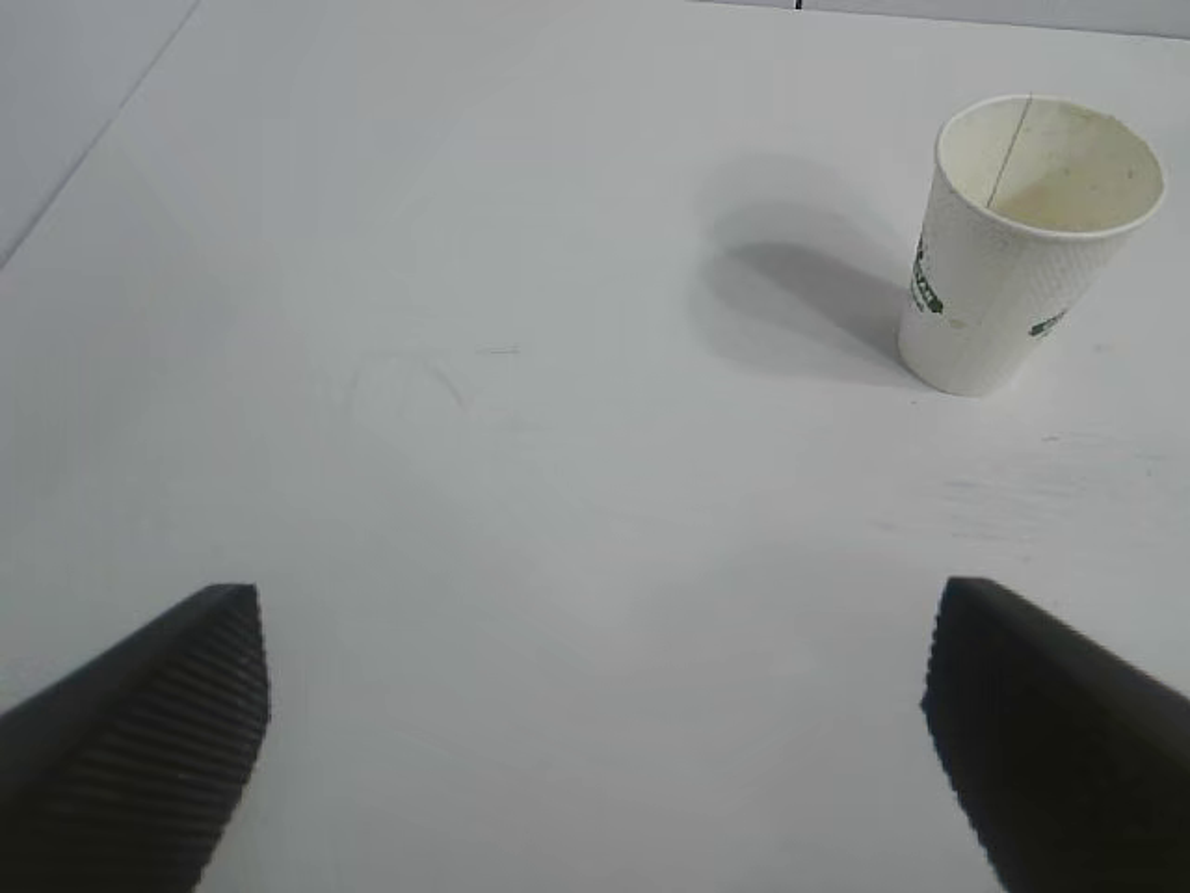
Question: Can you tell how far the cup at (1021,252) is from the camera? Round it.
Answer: About 37 cm.

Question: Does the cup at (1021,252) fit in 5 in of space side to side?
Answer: Yes.

